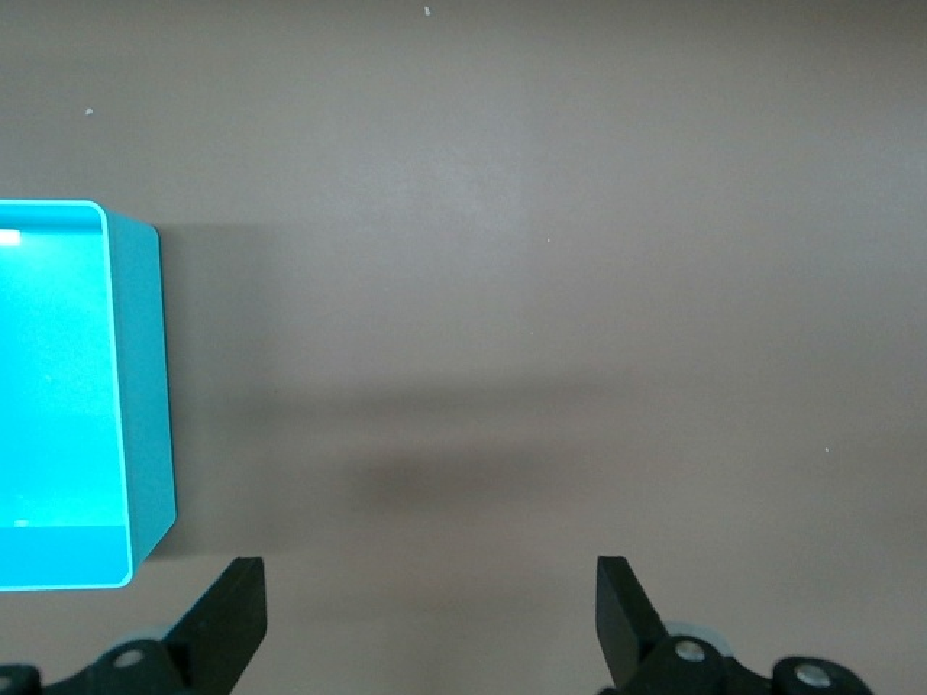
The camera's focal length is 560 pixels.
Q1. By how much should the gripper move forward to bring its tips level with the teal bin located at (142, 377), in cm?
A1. 32.5 cm

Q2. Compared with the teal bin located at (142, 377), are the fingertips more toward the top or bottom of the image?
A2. bottom

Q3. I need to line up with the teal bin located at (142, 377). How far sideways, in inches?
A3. left: 10.8 in

